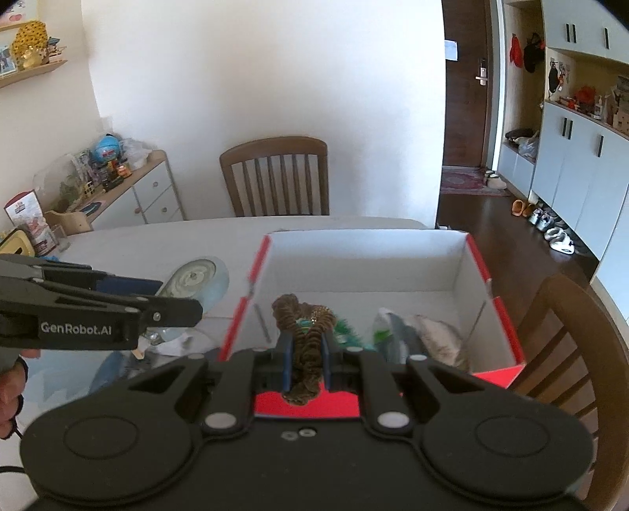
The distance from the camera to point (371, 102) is 103 centimetres.
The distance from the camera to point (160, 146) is 119 centimetres.
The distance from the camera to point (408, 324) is 31 centimetres.
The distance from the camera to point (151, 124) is 111 centimetres.
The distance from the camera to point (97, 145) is 103 centimetres.
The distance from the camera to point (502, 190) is 222 centimetres.
